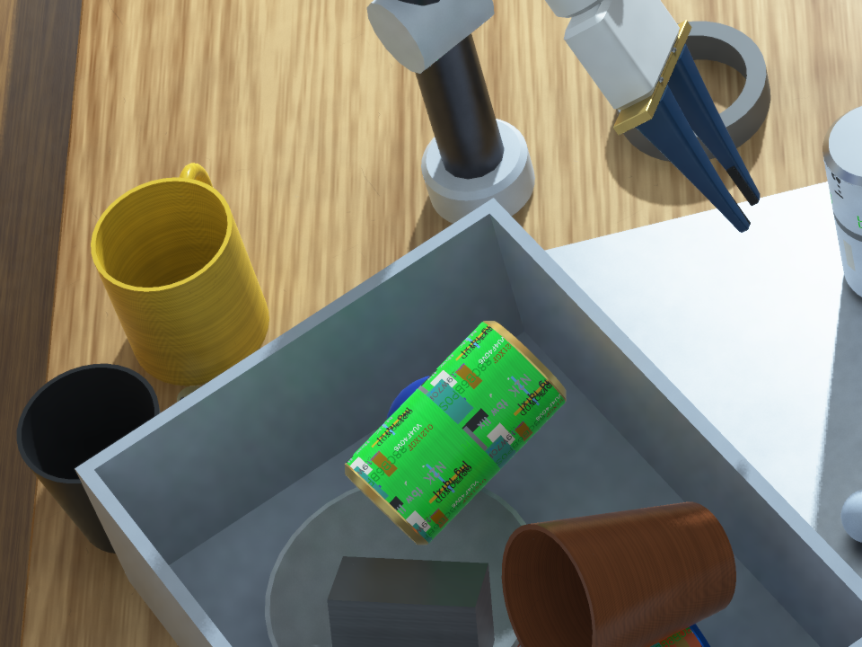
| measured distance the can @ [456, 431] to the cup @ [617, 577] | 15cm |
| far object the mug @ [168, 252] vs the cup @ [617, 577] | the mug |
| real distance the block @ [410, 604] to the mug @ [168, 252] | 39cm |
